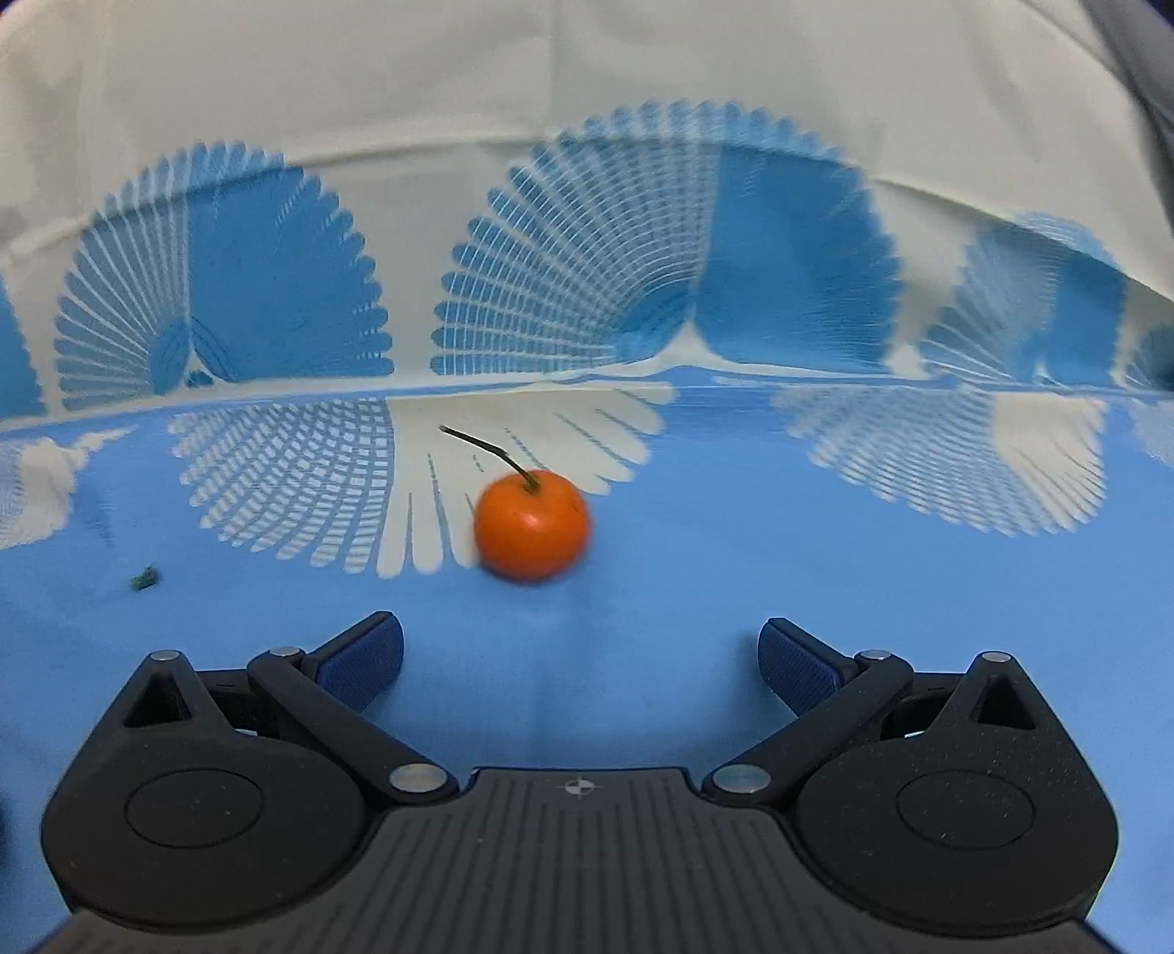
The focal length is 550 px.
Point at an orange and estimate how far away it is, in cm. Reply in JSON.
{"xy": [527, 531], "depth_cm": 17.0}
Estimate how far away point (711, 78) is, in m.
0.220
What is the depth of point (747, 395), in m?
0.233
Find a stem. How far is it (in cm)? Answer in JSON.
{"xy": [532, 485], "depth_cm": 17.6}
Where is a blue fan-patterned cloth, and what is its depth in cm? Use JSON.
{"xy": [674, 310], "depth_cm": 27.8}
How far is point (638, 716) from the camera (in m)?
0.140
